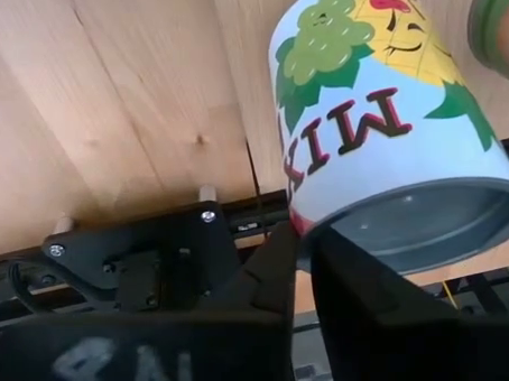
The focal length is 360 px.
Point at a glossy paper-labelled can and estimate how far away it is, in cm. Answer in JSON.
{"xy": [403, 177], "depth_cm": 8.2}
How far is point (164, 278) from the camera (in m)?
0.235
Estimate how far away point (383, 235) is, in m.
0.125
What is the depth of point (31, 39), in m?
0.178
